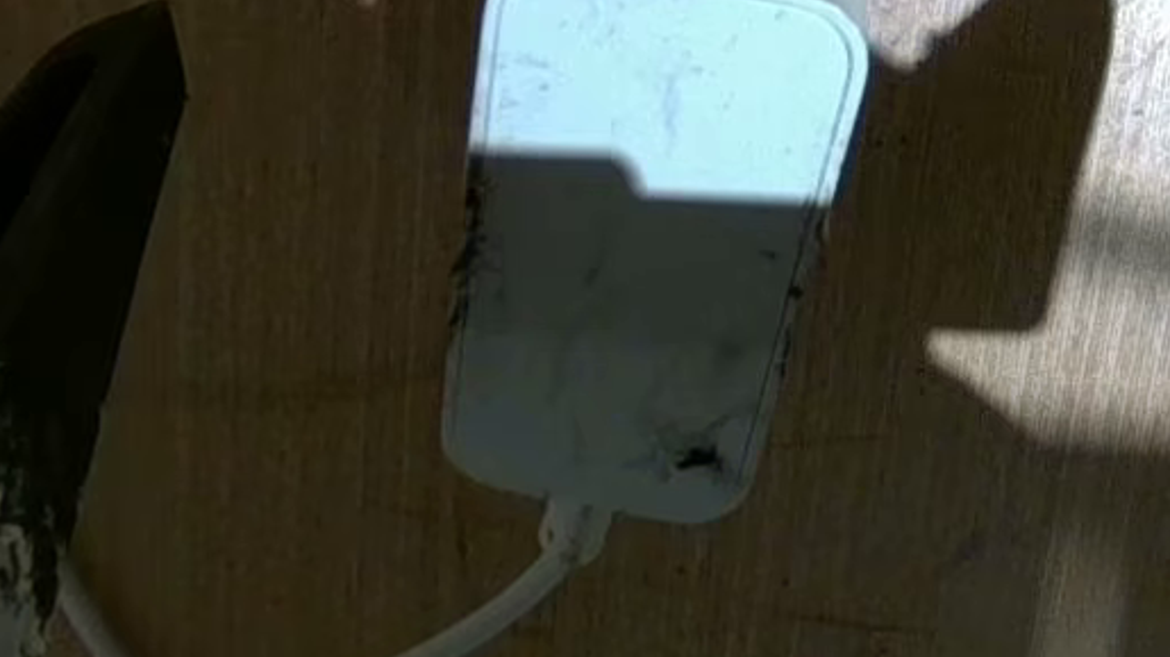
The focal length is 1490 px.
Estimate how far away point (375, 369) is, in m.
0.18
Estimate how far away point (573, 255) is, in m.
0.11
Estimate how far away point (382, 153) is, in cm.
17.2
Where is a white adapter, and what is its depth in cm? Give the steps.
Pixel: (675, 55)
Endpoints: (476, 98), (838, 174)
Span in the image = sqrt((838 - 476)^2 + (174 - 98)^2) = 370 px
Real span: about 2.7 cm
Depth = focal length * real span / span in the image = 1490 * 2.7 / 370 = 10.9 cm
